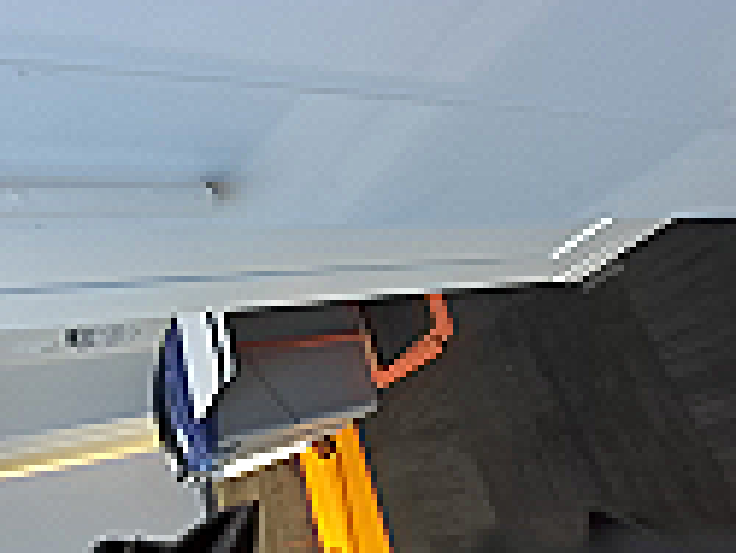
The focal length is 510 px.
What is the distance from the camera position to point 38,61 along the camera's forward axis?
25.1 cm

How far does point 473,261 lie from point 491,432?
0.690 meters

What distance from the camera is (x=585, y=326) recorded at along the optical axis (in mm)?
1139

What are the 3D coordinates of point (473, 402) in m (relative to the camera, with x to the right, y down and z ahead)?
(0.295, 0.355, 1.459)

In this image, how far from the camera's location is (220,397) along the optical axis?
169.4cm

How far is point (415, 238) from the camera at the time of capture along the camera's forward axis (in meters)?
0.745

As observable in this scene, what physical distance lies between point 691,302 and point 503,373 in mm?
509

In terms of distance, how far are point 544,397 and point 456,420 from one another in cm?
35.9

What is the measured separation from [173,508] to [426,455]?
1530 millimetres

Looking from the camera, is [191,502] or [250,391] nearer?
[250,391]

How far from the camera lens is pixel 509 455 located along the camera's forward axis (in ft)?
4.431

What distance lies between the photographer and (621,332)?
1.066 meters

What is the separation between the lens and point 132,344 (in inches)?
98.32

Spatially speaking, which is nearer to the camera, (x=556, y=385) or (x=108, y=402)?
(x=556, y=385)

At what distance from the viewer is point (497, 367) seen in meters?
1.372

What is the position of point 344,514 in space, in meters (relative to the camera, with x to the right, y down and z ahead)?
(-0.103, 1.028, 2.199)

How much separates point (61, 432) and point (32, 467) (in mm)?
275

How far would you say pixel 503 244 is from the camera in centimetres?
85.6

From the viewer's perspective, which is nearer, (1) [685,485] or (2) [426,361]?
(1) [685,485]

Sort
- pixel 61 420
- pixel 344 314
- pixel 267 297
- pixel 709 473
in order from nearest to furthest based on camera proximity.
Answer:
1. pixel 267 297
2. pixel 709 473
3. pixel 344 314
4. pixel 61 420

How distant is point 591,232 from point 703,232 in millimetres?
189

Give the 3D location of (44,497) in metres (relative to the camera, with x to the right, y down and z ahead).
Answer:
(-1.527, 1.043, 2.307)

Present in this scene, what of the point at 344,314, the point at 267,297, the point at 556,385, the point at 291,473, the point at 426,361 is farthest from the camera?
the point at 291,473
